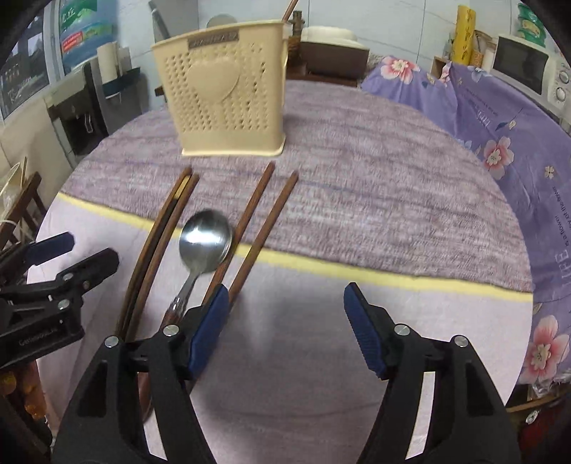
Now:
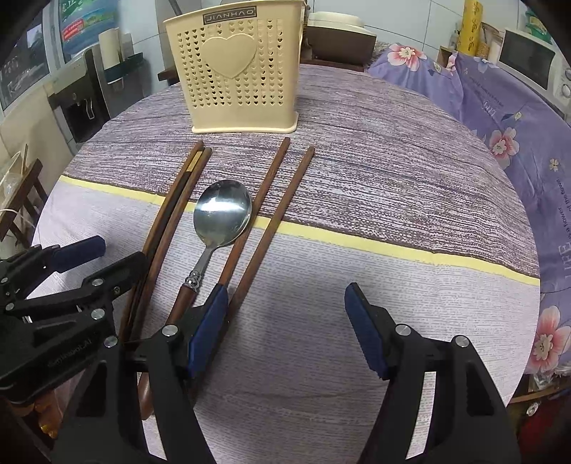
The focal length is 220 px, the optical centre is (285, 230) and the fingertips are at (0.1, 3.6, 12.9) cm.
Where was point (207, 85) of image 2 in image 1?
[195, 110]
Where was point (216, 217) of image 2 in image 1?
[199, 246]
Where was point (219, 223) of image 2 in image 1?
[201, 252]
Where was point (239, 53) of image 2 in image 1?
[223, 77]
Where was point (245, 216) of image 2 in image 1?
[225, 246]
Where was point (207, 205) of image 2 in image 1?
[191, 234]
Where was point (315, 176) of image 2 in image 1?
[297, 202]
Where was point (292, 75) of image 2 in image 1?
[276, 99]
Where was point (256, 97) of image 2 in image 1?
[241, 121]
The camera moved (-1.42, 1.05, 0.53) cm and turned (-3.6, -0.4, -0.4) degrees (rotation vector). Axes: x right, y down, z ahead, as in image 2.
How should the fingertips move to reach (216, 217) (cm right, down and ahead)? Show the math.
In image 1: (199, 246)
Lens distortion: too large to triangulate
Depth ≈ 14.4 cm
Right of the camera ≈ -4.7 cm
Down from the camera ≈ -0.9 cm
From the fingertips = (right, down, depth) − fingertips = (-4.7, -0.9, 14.4) − (0.1, 3.6, 12.9) = (-4.8, -4.5, 1.5) cm
If I closed now, would that point be between the fingertips? no
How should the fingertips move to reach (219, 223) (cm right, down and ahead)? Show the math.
In image 1: (201, 252)
Lens distortion: too large to triangulate
Depth ≈ 14.4 cm
Right of the camera ≈ -4.5 cm
Down from the camera ≈ -0.4 cm
From the fingertips = (right, down, depth) − fingertips = (-4.5, -0.4, 14.4) − (0.1, 3.6, 12.9) = (-4.6, -4.0, 1.5) cm
If I closed now, would that point be between the fingertips? no
